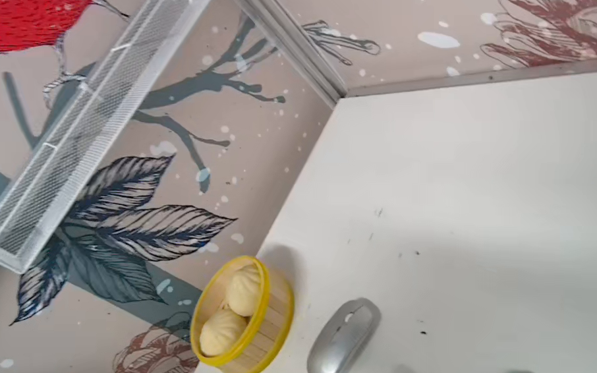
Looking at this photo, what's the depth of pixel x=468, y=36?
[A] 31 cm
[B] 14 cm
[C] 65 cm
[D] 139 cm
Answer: C
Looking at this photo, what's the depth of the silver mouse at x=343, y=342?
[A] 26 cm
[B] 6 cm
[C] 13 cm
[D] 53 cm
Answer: D
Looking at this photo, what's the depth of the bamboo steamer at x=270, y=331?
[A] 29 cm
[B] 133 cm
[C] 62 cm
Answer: C
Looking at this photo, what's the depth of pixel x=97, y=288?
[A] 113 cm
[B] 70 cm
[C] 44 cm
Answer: B
